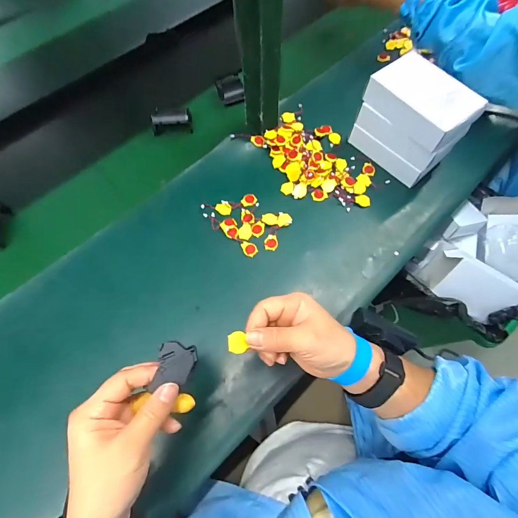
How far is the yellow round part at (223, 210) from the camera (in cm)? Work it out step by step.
Endpoints: (214, 209), (232, 209)
Physical span ~ 2.7 cm
Span in pixels = 232 - 214 = 18 px
Focal length ~ 310 px
Distance = focal length * physical span / span in pixels = 310 * 2.7 / 18 = 46.5 cm
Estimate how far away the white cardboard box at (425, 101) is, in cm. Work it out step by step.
Endpoints: (378, 71), (466, 131)
Physical span ~ 15.3 cm
Span in pixels = sqrt((466 - 378)**2 + (131 - 71)**2) = 107 px
Distance = focal length * physical span / span in pixels = 310 * 15.3 / 107 = 44.3 cm
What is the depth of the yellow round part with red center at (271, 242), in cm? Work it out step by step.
Endpoints: (271, 234), (271, 251)
Physical span ~ 2.5 cm
Span in pixels = 251 - 234 = 17 px
Distance = focal length * physical span / span in pixels = 310 * 2.5 / 17 = 45.6 cm
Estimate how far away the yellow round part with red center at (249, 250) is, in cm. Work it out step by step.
Endpoints: (241, 249), (257, 249)
Physical span ~ 2.4 cm
Span in pixels = 257 - 241 = 16 px
Distance = focal length * physical span / span in pixels = 310 * 2.4 / 16 = 46.5 cm
